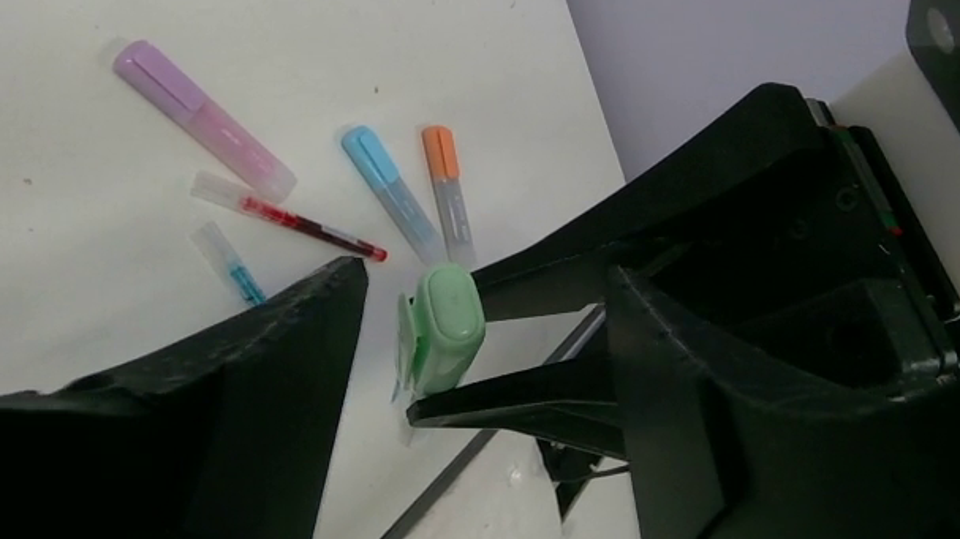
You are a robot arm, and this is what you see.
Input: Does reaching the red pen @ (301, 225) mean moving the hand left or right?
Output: Easy: left.
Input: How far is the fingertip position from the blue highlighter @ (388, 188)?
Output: About 31.5cm.
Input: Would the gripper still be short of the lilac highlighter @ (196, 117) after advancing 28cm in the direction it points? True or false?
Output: False.
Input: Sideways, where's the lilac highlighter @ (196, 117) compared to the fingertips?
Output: 16.9cm to the left to line up with the lilac highlighter @ (196, 117).
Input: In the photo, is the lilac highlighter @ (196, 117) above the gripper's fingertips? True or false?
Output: True.
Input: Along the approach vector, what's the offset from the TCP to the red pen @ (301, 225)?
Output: Roughly 15.8cm ahead of the tips.
